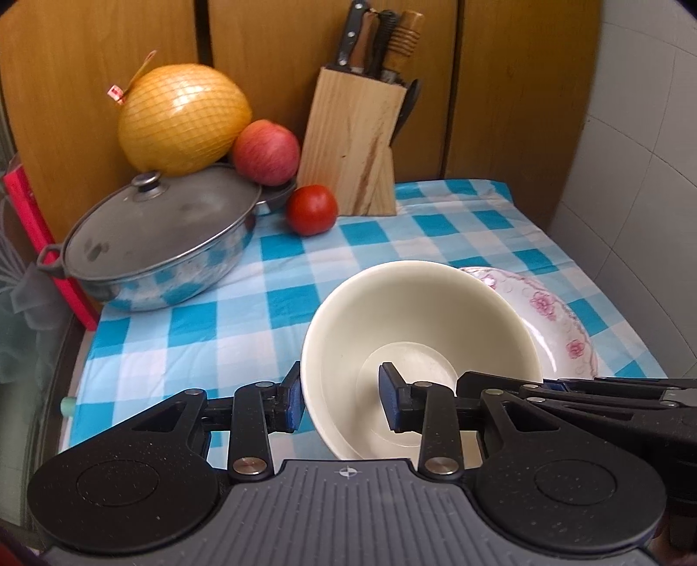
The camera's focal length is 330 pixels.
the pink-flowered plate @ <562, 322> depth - 26.4 cm.
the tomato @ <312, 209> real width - 6.8 cm.
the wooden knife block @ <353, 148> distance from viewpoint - 39.4 cm.
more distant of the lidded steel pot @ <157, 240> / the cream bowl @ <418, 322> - The lidded steel pot.
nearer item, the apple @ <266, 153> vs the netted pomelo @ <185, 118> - The netted pomelo.
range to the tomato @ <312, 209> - 39.2 cm.
